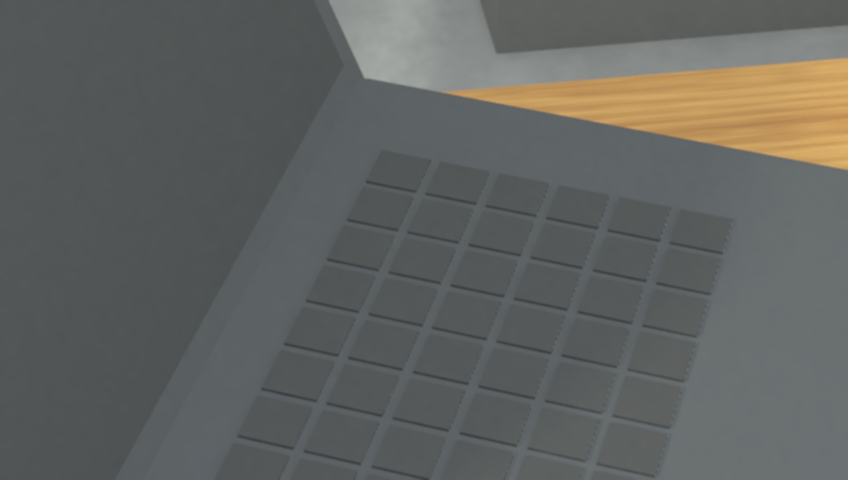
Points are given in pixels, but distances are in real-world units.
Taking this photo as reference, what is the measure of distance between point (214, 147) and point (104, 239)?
0.065 metres

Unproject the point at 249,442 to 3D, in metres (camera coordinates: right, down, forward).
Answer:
(-0.047, 0.055, 0.606)

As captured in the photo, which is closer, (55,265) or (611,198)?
(55,265)

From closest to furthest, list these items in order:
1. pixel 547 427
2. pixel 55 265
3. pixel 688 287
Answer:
pixel 55 265 < pixel 547 427 < pixel 688 287

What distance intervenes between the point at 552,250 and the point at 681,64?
162.8 cm

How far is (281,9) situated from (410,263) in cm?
9.2

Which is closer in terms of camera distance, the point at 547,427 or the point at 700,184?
the point at 547,427

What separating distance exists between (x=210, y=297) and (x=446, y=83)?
1616mm

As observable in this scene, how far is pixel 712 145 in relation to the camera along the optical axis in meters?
0.707

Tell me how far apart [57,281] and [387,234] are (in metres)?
0.130

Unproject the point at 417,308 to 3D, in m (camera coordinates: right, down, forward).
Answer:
(-0.002, 0.020, 0.646)

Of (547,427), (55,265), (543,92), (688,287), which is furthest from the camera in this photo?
(543,92)

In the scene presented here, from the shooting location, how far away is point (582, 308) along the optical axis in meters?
0.647

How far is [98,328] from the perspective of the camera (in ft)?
1.917

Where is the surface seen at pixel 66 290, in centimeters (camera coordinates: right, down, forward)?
(-9.1, 1.3, 57.4)

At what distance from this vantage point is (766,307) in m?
0.650

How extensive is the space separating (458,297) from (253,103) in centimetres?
8.5

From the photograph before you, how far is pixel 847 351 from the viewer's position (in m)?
0.637

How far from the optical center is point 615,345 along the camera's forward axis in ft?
2.086

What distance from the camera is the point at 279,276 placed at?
65.7 cm

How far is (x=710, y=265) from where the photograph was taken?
662 mm

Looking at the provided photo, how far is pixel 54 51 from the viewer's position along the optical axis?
0.581 metres
